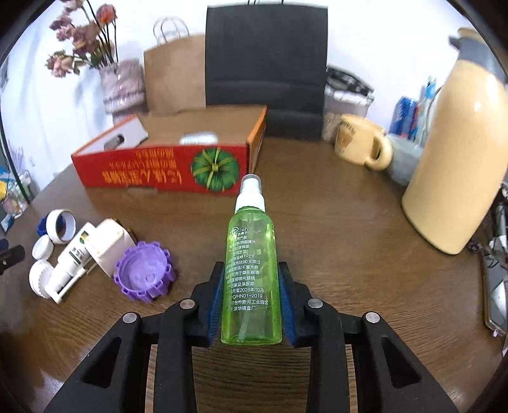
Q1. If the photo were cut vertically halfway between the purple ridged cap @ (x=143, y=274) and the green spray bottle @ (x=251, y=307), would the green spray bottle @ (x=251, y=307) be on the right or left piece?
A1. right

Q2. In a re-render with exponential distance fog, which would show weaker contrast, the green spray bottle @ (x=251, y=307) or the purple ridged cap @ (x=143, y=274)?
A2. the purple ridged cap

